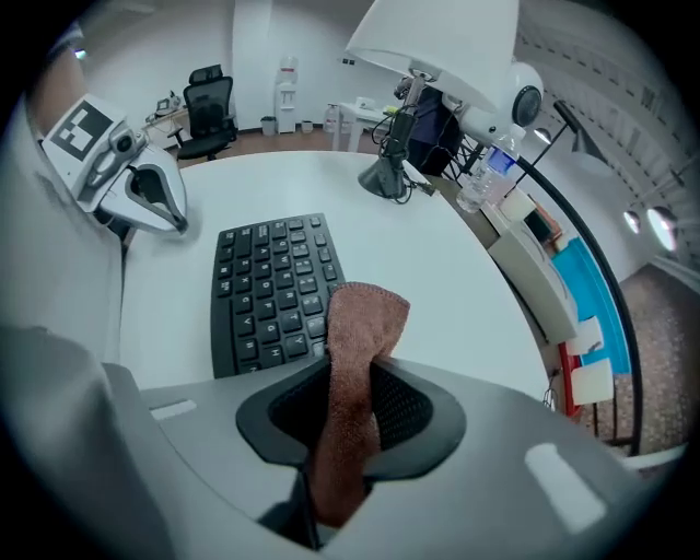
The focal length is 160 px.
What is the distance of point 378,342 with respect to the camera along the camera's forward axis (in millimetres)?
108

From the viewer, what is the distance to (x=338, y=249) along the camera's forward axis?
0.194m

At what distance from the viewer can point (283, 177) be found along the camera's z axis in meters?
0.255

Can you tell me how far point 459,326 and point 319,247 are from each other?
185mm

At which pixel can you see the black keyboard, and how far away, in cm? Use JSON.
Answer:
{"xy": [269, 290], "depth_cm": 13.4}

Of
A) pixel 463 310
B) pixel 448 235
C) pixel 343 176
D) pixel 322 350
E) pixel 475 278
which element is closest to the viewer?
pixel 322 350

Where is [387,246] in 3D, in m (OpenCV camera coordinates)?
(0.050, -0.041, 0.212)

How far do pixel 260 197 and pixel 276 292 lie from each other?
0.176 m

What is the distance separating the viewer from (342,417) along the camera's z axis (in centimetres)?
8.4

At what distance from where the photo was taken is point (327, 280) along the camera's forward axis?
0.486ft

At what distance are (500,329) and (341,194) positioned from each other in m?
0.319

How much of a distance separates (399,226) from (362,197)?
8.3 cm

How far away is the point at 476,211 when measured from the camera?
0.351 m

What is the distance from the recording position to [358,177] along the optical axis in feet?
0.959

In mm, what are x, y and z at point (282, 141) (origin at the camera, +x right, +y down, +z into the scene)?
(-1055, -2158, 2067)

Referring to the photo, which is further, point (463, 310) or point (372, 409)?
point (463, 310)

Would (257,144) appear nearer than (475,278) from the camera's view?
No

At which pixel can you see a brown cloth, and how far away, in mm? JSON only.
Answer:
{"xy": [359, 327], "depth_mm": 108}

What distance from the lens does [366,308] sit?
11.6 centimetres
